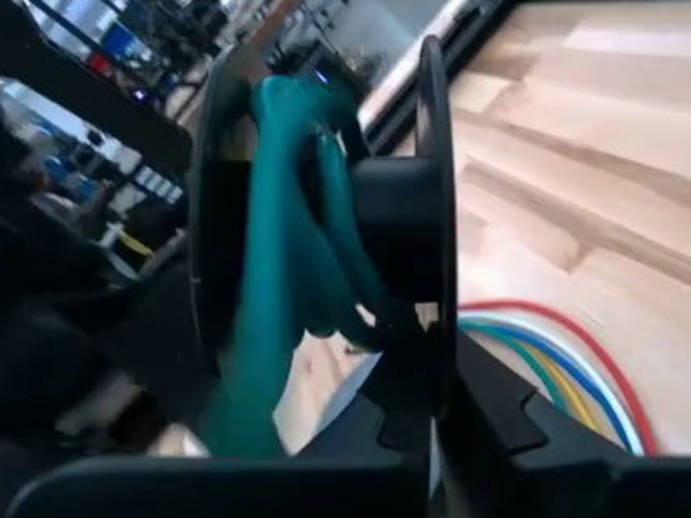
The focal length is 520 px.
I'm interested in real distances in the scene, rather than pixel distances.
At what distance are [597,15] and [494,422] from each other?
1.660 ft

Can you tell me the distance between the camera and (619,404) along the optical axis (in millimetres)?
254

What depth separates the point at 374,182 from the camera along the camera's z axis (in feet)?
0.361

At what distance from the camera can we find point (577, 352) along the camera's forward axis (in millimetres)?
290

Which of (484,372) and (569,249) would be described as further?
(569,249)

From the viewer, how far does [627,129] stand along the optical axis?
1.161 ft

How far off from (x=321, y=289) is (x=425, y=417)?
4.6 cm

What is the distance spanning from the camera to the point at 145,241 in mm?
2522

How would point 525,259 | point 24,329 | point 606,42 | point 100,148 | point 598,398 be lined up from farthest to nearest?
point 100,148, point 606,42, point 525,259, point 598,398, point 24,329

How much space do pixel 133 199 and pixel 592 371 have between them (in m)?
2.316

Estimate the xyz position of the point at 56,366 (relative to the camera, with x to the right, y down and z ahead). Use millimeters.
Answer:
(-74, 28, 140)

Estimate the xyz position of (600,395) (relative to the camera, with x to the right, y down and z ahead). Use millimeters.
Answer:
(136, 72, 265)

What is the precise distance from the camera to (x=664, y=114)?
33.6cm

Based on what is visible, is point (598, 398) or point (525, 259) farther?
point (525, 259)

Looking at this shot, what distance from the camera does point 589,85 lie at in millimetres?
411

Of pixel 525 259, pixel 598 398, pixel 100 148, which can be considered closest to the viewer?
pixel 598 398

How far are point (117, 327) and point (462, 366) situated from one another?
0.097 metres

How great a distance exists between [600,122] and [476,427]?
37.7 centimetres

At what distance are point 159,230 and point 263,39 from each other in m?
1.017

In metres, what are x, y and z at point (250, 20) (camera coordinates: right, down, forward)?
(-0.354, -0.909, 1.990)

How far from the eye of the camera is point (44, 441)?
0.139m

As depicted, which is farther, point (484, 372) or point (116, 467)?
point (484, 372)

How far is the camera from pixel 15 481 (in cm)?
12.4
